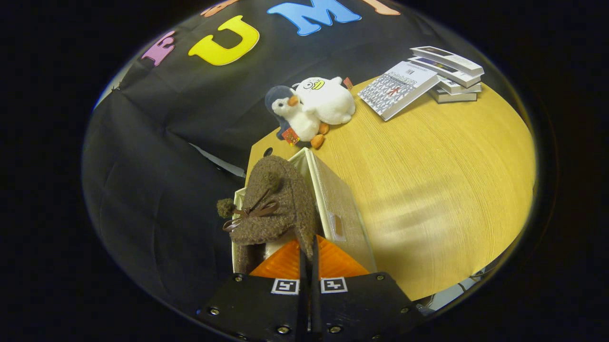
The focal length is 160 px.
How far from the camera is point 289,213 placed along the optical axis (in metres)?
0.144

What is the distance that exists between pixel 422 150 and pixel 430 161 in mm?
36

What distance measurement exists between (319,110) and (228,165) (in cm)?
80.6

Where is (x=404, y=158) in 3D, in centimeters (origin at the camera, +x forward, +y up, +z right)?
(30.5, 4.7, 21.6)

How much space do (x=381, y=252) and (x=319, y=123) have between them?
427 millimetres

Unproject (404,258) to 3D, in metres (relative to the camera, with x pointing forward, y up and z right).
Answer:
(0.218, -0.180, 0.183)

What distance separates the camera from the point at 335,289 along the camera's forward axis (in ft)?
0.198

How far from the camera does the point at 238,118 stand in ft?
2.280

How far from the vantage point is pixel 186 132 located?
66.4cm

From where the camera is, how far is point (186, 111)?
22.23 inches

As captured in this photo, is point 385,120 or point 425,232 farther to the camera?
point 385,120

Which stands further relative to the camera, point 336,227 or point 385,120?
point 385,120

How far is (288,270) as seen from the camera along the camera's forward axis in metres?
0.088

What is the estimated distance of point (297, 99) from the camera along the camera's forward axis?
1.245 feet

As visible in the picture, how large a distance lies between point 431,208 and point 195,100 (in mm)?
1006

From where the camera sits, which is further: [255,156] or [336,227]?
[255,156]

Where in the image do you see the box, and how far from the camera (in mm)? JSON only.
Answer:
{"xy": [340, 209], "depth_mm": 215}

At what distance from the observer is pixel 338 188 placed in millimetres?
256
